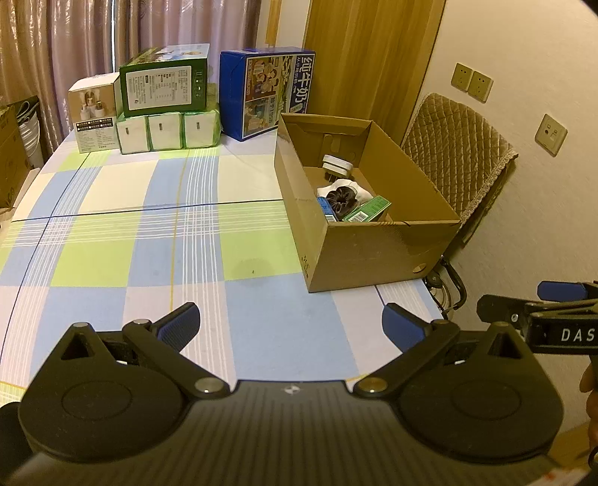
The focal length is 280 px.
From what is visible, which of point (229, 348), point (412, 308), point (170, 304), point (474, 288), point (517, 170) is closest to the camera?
point (229, 348)

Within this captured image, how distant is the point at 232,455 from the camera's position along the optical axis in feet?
0.127

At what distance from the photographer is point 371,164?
23.47 inches

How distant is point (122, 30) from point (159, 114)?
1100mm

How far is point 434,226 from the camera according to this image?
0.339 metres

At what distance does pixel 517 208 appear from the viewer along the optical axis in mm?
617

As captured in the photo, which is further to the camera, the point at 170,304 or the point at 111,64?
the point at 111,64

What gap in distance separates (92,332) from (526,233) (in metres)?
0.910

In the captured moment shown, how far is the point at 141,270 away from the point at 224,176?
27.3cm

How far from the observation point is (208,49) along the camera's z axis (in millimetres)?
567

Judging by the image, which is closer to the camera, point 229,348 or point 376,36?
point 229,348

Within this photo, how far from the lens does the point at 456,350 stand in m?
0.077

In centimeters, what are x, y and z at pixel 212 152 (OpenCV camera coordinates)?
(-18.8, -20.1, 62.6)

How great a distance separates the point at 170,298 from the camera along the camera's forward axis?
13.81 inches

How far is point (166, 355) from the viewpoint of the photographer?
71 mm

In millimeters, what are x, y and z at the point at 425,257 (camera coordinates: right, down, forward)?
(204, 30, 389)

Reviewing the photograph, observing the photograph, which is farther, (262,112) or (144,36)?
(144,36)

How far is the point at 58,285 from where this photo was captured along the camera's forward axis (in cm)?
31.9

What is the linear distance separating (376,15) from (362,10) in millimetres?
57

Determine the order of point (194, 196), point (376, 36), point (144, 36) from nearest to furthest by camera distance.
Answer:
point (194, 196) < point (376, 36) < point (144, 36)

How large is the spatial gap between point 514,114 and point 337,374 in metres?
0.830

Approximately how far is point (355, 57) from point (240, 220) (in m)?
0.703

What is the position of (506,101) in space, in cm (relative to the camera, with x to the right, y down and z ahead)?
(64.0, -40.5, 57.2)
